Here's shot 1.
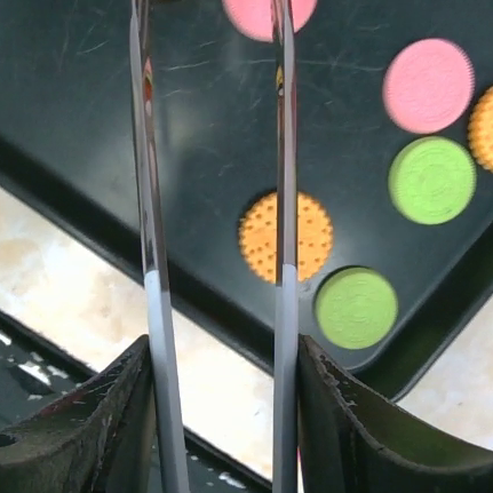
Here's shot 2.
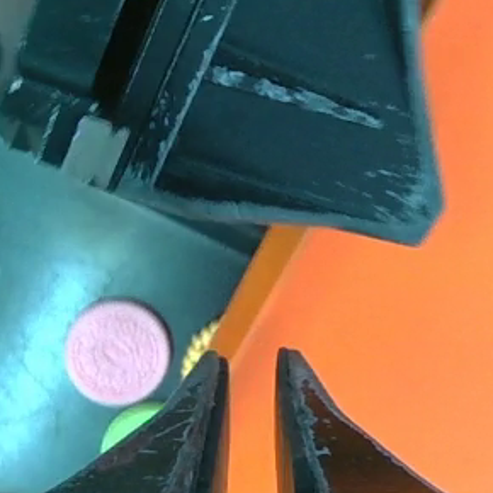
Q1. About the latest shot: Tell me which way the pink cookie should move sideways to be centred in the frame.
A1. right

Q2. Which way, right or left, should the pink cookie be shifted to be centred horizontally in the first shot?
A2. left

